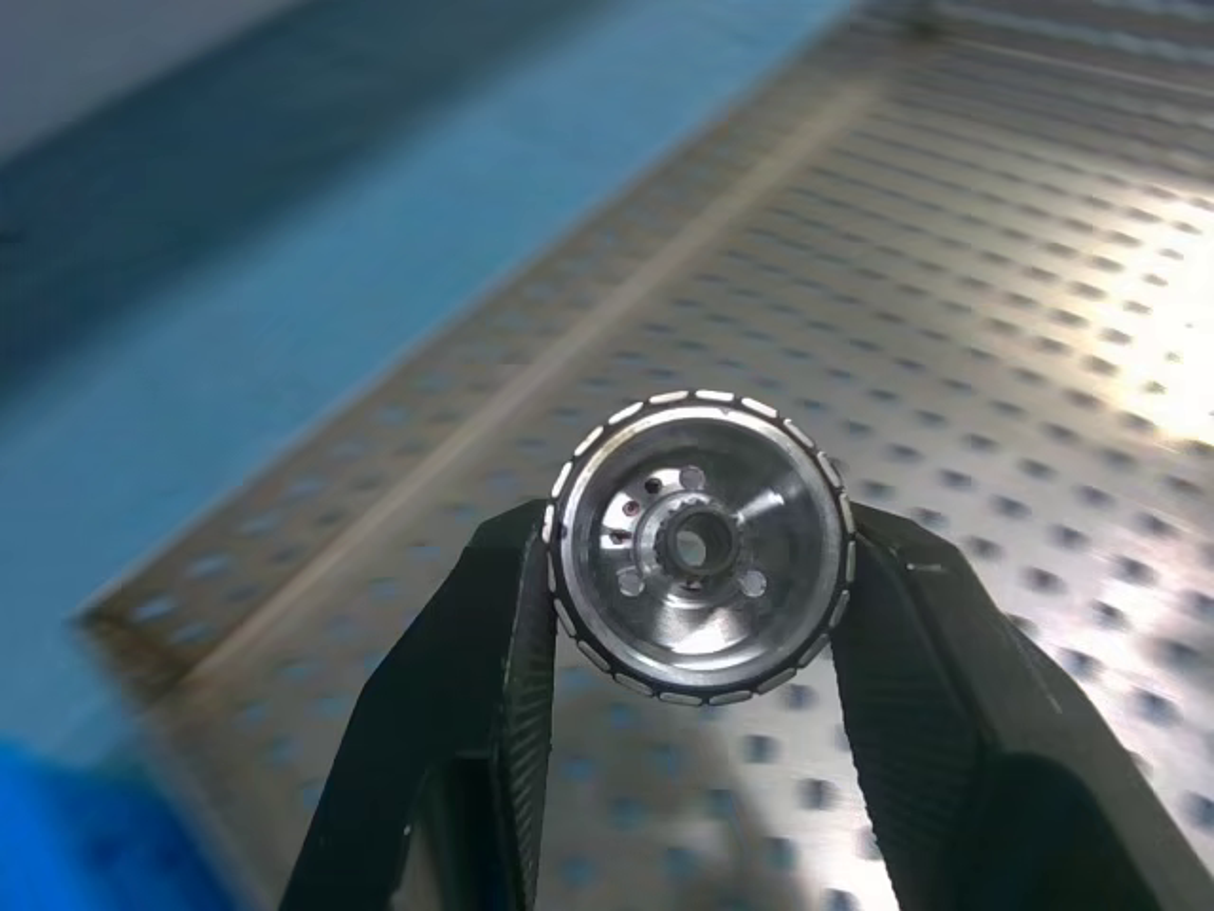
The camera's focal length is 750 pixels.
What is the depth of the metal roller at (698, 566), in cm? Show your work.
Actual span ~ 4.0 cm
Endpoints: (698, 391), (698, 703)
Span in the image = 703 - 391 = 312 px
Depth = focal length * actual span / span in the image = 750 * 4.0 / 312 = 9.6 cm
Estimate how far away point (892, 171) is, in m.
0.28
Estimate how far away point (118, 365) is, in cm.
28.7
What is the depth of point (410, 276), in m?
0.29
